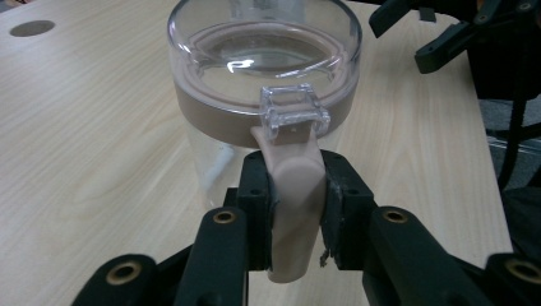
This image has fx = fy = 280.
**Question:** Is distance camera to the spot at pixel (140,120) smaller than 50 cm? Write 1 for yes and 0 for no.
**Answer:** 1

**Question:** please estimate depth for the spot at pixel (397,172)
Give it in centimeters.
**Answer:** 19.9

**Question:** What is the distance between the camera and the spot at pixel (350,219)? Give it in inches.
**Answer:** 2.9

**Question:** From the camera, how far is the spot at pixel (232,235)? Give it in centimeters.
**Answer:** 6.2

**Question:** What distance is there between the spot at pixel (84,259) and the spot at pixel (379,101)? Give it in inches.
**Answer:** 9.9

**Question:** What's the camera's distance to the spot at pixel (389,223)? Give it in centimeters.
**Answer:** 6.6

